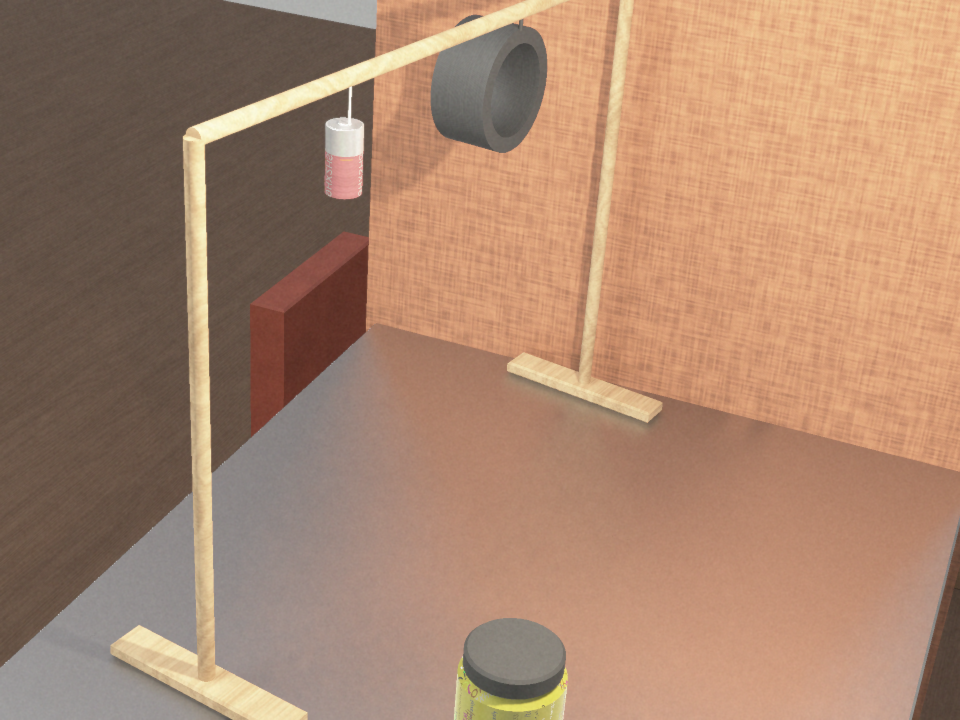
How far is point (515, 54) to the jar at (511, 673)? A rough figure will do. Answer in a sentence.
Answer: The vector from point (515, 54) to the jar at (511, 673) has a length of 2 feet.
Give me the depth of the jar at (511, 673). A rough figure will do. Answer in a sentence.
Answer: The jar at (511, 673) is at a depth of 3 feet.
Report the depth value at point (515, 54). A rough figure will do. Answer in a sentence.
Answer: The estimated depth of point (515, 54) from the camera is 4 feet.
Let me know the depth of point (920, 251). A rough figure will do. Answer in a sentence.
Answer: From where the picture was taken, point (920, 251) is about 4 feet away.
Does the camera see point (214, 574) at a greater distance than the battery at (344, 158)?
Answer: yes
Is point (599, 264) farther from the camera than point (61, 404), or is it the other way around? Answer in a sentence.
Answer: Out of point (599, 264) and point (61, 404), the one further from the camera is point (61, 404).
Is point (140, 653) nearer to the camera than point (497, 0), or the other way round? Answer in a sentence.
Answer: Of point (497, 0) and point (140, 653), the shallower in depth is point (140, 653).
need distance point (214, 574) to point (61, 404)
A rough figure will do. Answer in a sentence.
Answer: The segment joining point (214, 574) and point (61, 404) has a length of 7 feet.
